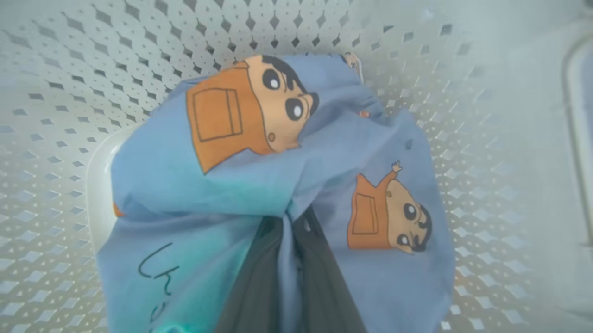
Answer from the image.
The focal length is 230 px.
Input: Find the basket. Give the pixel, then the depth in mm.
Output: (69,69), 102 mm
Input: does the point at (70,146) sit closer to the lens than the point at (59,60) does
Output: No.
